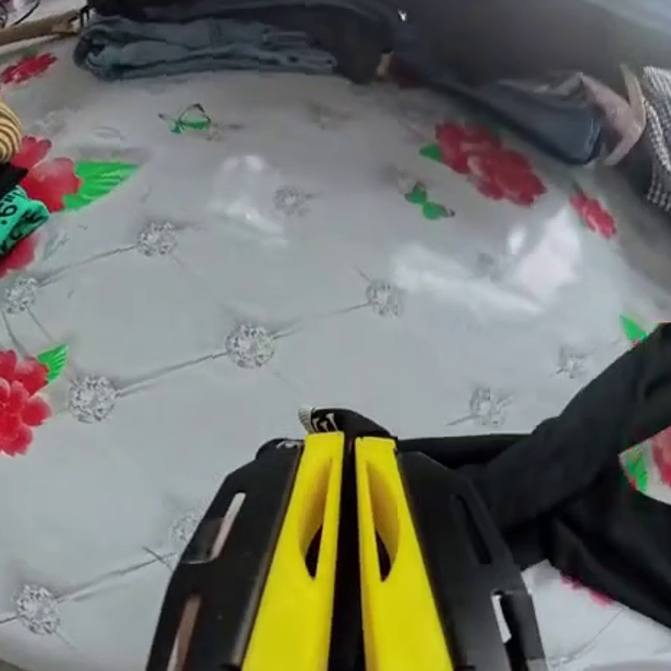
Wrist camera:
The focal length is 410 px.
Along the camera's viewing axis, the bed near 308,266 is 31.0 cm out.
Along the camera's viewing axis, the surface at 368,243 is 33.3 cm out.
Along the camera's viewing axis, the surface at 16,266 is 26.1 cm out.
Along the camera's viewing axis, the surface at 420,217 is 36.1 cm out.
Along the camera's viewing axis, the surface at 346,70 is 43.1 cm out.
